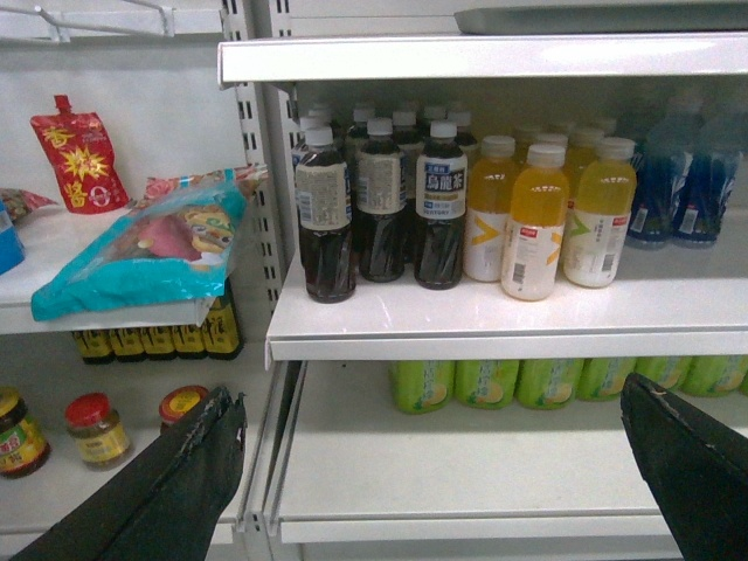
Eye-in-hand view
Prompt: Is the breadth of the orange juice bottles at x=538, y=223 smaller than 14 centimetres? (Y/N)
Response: Y

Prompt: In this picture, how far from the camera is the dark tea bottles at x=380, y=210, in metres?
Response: around 0.598 metres

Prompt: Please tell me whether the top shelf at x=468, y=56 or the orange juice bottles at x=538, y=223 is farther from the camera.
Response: the orange juice bottles

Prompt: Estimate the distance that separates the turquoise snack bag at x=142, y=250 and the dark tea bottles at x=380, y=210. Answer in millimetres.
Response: around 281 millimetres

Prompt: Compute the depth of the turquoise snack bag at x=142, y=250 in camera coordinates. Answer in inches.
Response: around 20.7 inches

